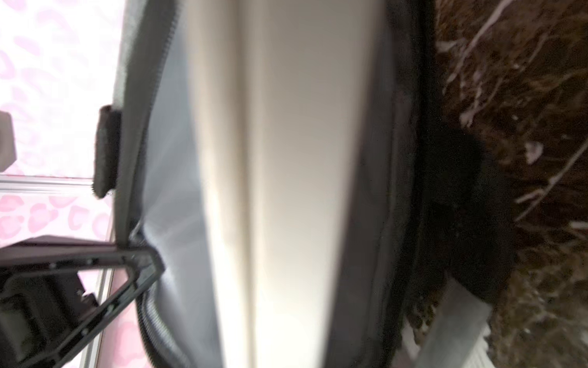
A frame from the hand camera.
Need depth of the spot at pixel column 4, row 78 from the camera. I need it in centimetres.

45 centimetres.

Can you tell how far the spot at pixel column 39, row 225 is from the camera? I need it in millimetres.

620 millimetres.

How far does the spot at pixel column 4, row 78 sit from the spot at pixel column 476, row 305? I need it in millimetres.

741 millimetres.

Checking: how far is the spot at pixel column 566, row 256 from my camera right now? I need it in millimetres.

112 millimetres.

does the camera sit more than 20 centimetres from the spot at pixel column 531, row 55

No.

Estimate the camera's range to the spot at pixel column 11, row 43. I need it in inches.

16 inches.

